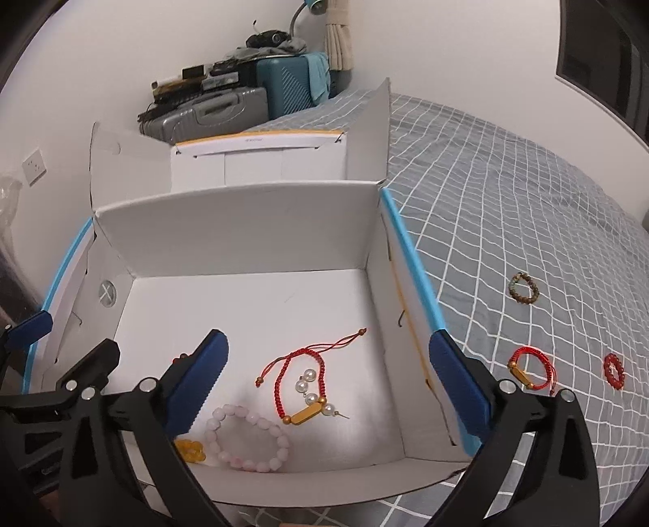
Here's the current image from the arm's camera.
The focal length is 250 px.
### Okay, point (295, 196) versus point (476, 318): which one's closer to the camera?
point (295, 196)

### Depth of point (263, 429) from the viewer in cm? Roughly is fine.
Roughly 18 centimetres from the viewpoint.

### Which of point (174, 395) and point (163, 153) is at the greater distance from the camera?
Point (163, 153) sits farther back.

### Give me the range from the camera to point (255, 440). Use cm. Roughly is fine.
Close to 17 centimetres.

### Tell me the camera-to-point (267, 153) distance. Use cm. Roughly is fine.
Roughly 42 centimetres from the viewpoint.

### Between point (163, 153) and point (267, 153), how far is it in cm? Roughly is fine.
It's about 21 centimetres.

